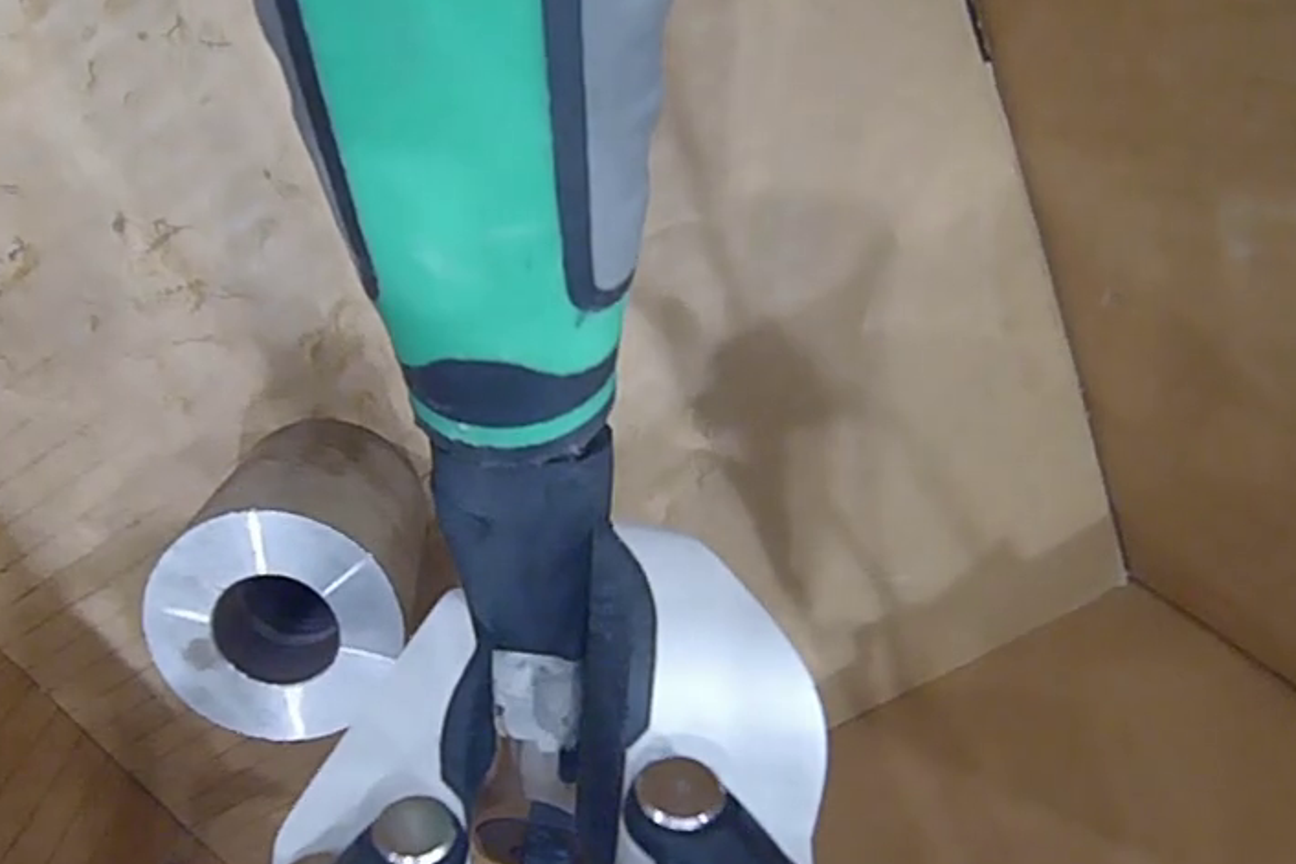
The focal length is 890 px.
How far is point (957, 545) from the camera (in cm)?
20.1
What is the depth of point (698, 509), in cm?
19.0
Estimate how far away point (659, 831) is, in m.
0.08
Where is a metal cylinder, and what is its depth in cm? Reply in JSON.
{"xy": [278, 604], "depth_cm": 15.8}
